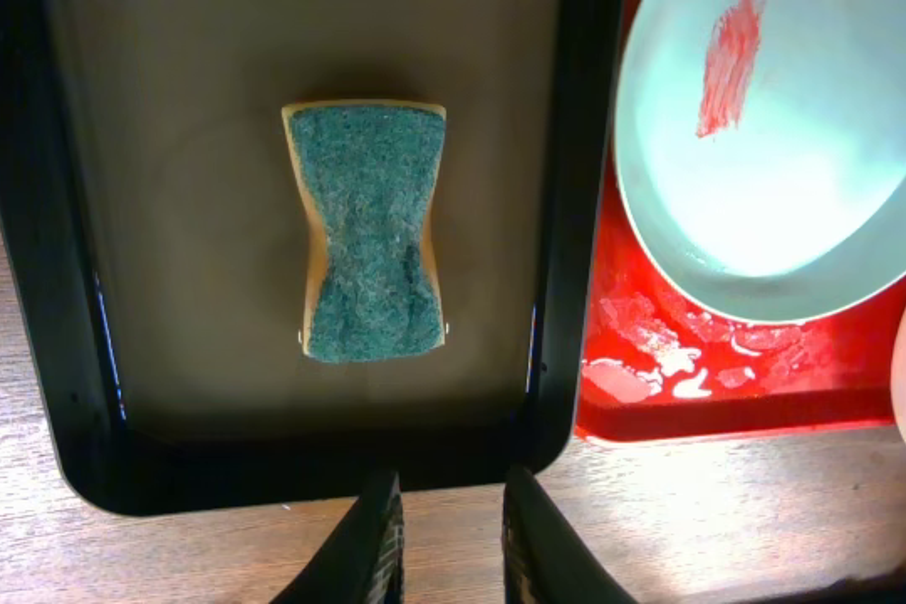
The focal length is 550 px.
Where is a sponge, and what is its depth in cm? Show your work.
Pixel: (364, 143)
Edge pixels: (364, 101), (364, 361)
Size in pixels = 361 - 101 = 260 px
Real size ~ 9.1 cm
Distance = focal length * real size / size in pixels = 550 * 9.1 / 260 = 19.2 cm
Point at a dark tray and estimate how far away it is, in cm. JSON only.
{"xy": [145, 467], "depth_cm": 21.5}
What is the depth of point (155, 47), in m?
0.183
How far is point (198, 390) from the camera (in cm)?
22.4
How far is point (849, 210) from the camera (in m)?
0.253
